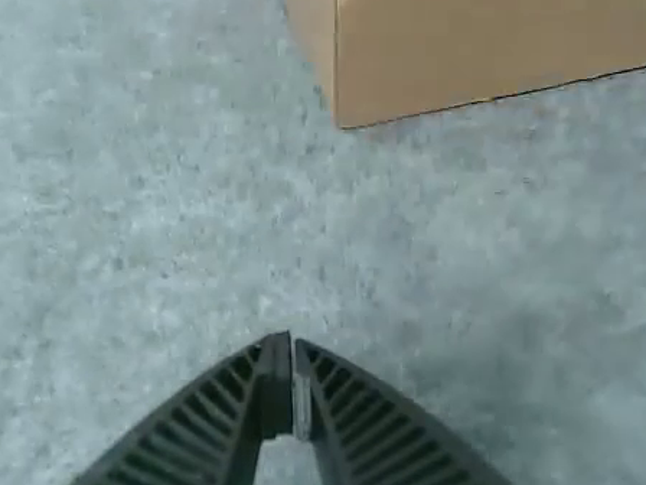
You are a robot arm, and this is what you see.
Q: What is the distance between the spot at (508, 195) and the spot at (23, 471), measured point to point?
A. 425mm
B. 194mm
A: B. 194mm
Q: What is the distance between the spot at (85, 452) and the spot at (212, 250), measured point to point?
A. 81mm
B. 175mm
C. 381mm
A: A. 81mm
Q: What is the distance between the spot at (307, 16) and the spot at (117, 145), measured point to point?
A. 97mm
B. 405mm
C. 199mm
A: A. 97mm
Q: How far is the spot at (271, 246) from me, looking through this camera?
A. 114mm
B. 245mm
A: B. 245mm
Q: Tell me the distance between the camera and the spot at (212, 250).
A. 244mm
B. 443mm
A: A. 244mm
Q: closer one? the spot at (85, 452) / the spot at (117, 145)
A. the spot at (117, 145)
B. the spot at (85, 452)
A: B. the spot at (85, 452)
